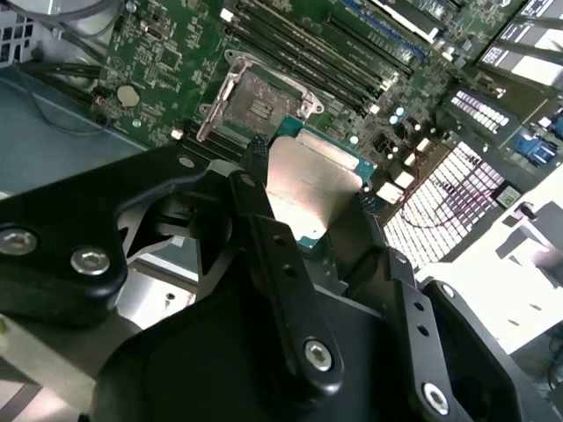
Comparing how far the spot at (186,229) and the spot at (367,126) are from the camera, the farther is the spot at (367,126).
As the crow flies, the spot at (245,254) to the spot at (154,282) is 389 mm.
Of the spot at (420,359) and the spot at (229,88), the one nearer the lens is the spot at (420,359).
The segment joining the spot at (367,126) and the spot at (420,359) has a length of 292 mm.
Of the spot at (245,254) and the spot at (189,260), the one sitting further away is the spot at (189,260).
